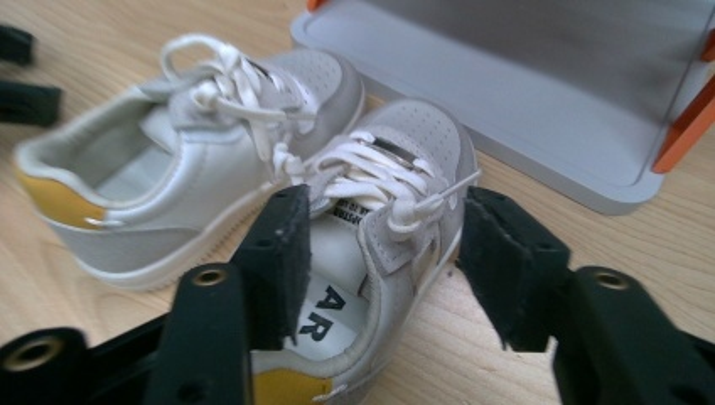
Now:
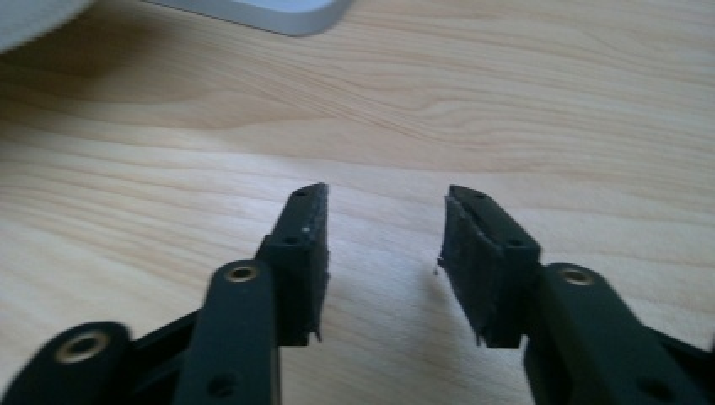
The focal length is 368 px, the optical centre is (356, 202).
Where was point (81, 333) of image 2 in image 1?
on the gripper
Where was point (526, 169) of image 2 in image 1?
out of view
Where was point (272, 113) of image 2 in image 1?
hidden
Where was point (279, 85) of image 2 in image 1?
hidden
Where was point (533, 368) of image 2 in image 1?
on the gripper
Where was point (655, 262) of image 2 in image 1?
out of view
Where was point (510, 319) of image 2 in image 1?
on the gripper
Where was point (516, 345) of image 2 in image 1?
on the gripper
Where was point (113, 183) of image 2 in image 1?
[461, 363]
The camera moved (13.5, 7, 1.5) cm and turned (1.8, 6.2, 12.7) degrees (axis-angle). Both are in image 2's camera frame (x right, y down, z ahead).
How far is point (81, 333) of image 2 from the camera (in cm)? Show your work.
Same point in image 1: it moves with the camera, so can't triangulate
Depth by eye ≈ 5.7 cm
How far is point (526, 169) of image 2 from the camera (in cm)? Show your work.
Same point in image 1: out of view, so can't triangulate
Depth by eye ≈ 14.0 cm
